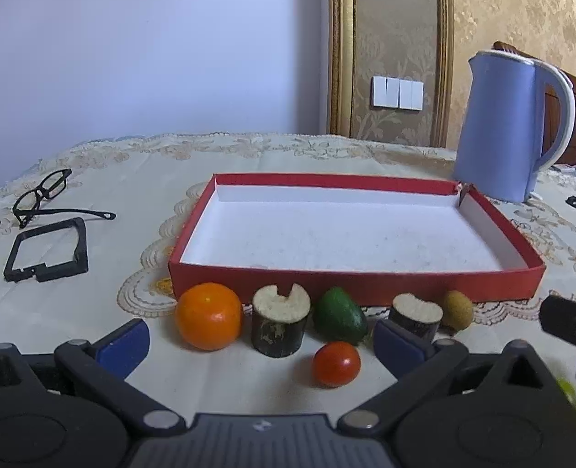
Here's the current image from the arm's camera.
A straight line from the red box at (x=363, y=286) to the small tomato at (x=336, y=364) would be 7.0 centimeters long.
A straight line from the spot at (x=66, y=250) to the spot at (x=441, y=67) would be 105.6 centimeters long.
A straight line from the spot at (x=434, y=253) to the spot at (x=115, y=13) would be 102.2 centimeters long.
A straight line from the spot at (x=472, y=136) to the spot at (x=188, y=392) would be 51.6 centimeters long.
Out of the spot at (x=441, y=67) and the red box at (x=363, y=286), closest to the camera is the red box at (x=363, y=286).
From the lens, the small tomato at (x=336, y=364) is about 17.0 centimeters away.
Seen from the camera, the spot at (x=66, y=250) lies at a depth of 28.9 centimeters.
